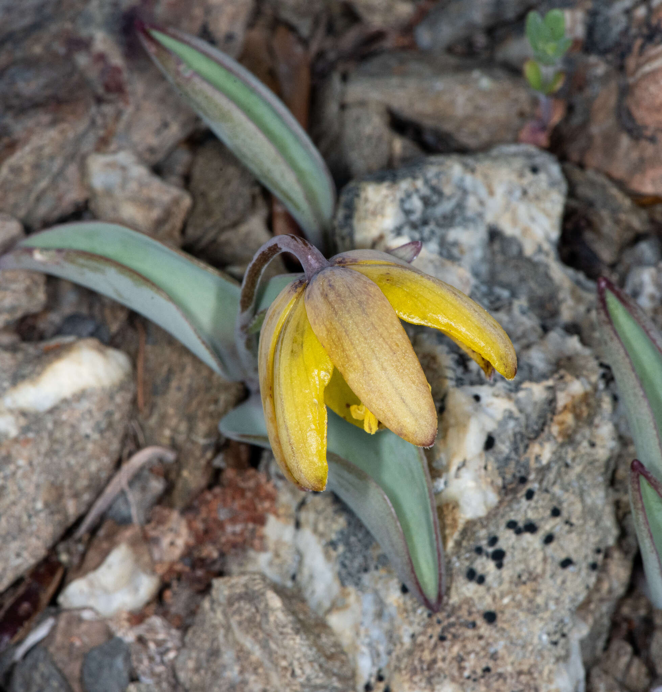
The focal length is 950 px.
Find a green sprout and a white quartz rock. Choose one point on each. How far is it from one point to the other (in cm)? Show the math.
Green sprout: pixel (546, 50), depth ≈ 10.8 cm
White quartz rock: pixel (113, 585), depth ≈ 10.8 cm
Difference in the image plane ≈ 7.9 cm
Depth difference = 10.8 - 10.8 = 0.0 cm
Distance = √(difference in the image plane² + depth difference²) = √(7.9² + 0.0²) = 7.9 cm
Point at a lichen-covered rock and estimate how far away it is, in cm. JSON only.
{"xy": [135, 196], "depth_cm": 11.5}
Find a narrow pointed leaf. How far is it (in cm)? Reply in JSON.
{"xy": [374, 493], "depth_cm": 9.2}
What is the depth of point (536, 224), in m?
0.11
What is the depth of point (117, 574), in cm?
10.8
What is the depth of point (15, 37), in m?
0.12
